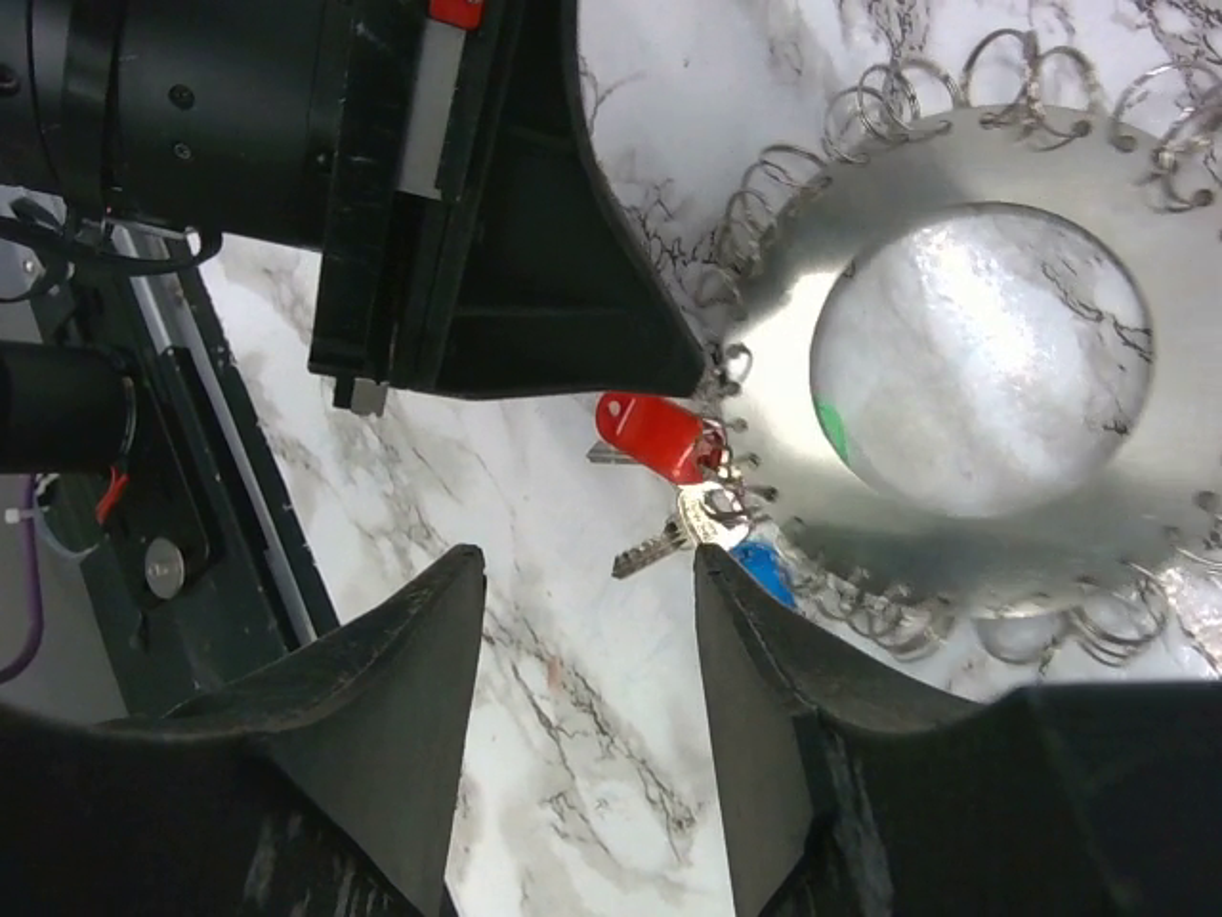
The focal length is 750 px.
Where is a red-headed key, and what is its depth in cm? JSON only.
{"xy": [659, 434], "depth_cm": 25.1}
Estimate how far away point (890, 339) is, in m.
0.22
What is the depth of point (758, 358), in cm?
24.0
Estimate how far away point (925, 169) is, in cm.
21.6
